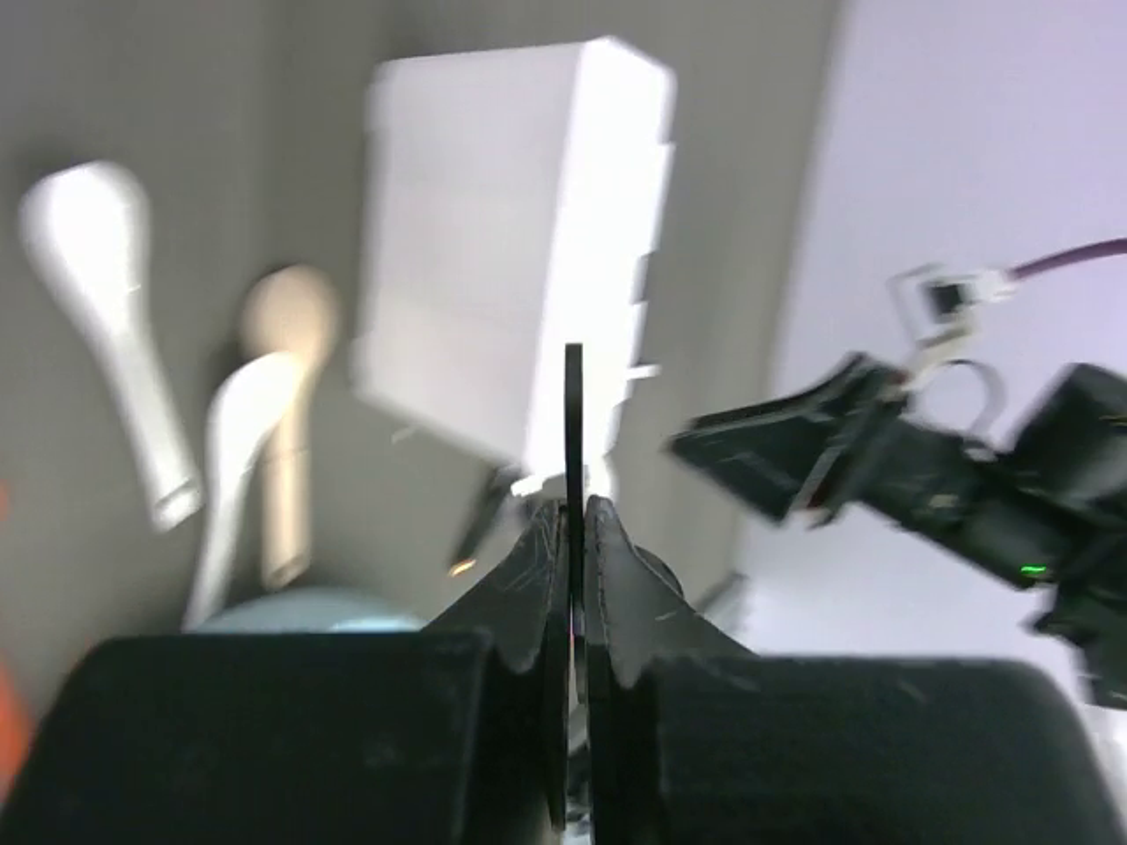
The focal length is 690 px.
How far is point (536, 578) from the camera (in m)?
0.097
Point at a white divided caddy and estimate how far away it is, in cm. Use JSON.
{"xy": [518, 162], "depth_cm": 23.5}
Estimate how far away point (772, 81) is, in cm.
55.5
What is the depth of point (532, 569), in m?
0.100
